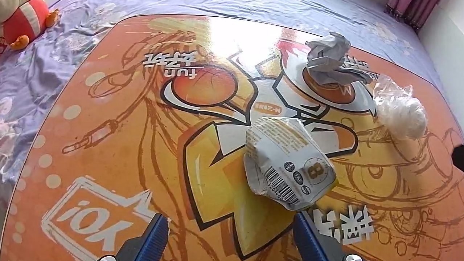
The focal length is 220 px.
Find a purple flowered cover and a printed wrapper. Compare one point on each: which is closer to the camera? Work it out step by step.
Purple flowered cover: pixel (313, 9), depth ≈ 83.7 cm
Printed wrapper: pixel (287, 168), depth ≈ 12.4 cm
Depths: 12.4 < 83.7
Closer to the camera: printed wrapper
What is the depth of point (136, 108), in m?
0.172
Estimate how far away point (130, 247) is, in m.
0.084
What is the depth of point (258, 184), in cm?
13.5
